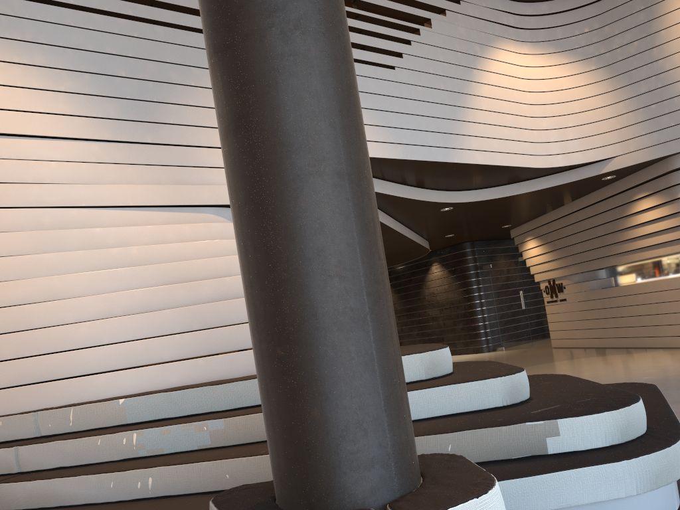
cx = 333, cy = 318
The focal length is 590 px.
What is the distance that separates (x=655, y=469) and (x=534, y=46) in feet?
24.2

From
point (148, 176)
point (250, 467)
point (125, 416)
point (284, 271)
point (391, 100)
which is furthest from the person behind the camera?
point (391, 100)

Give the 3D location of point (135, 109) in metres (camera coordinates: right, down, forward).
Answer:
(-1.62, -1.71, 4.79)

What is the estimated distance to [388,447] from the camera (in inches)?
53.6

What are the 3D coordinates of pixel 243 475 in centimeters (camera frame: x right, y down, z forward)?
(-46, 81, 301)

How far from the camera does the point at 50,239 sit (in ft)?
13.9

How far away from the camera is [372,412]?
4.43 ft

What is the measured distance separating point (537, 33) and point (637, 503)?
24.9 ft

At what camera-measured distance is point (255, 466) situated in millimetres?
2993

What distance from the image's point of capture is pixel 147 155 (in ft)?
15.8

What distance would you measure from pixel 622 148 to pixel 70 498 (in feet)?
26.3

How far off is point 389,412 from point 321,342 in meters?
0.24

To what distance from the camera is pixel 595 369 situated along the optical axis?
26.7 ft

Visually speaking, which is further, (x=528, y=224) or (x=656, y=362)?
(x=528, y=224)

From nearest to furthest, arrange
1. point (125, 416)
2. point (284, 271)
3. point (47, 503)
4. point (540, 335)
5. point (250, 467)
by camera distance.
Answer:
point (284, 271), point (250, 467), point (47, 503), point (125, 416), point (540, 335)

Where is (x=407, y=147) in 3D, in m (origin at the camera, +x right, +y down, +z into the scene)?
(0.84, -1.93, 6.61)

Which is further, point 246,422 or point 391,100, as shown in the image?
point 391,100

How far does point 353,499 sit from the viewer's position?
4.35 feet

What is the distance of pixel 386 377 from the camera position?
1386mm

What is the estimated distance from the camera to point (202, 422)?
3.34 m

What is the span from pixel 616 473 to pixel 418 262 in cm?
1305

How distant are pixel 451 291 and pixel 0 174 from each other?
38.3 feet
